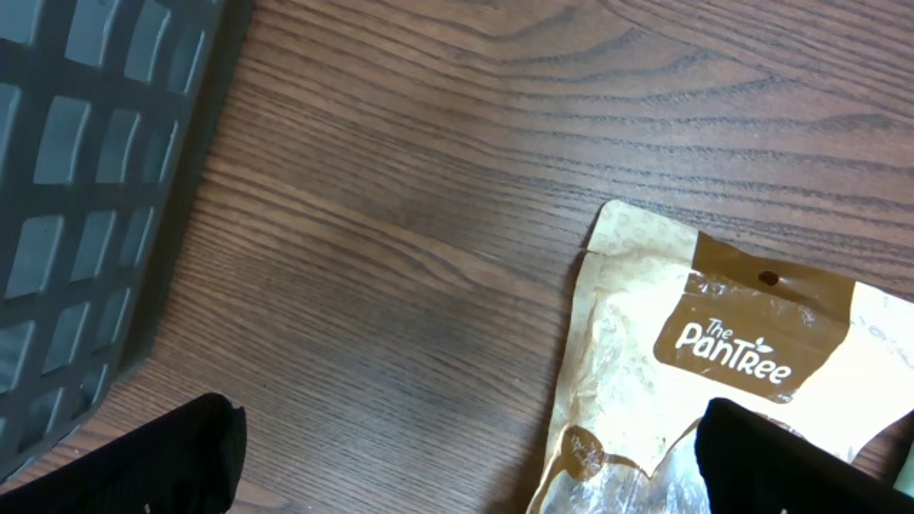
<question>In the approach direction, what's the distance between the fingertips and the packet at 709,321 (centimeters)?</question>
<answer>10 centimeters</answer>
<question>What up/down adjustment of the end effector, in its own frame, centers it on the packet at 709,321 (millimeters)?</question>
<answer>Down by 43 millimeters</answer>
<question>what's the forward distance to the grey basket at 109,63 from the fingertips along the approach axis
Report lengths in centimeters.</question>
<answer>8 centimeters</answer>
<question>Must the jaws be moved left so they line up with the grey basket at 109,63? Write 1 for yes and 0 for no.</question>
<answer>1</answer>
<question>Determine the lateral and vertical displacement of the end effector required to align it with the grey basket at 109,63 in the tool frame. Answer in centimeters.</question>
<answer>Left by 11 centimeters and up by 6 centimeters</answer>
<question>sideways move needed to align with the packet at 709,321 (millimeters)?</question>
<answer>Right by 111 millimeters</answer>
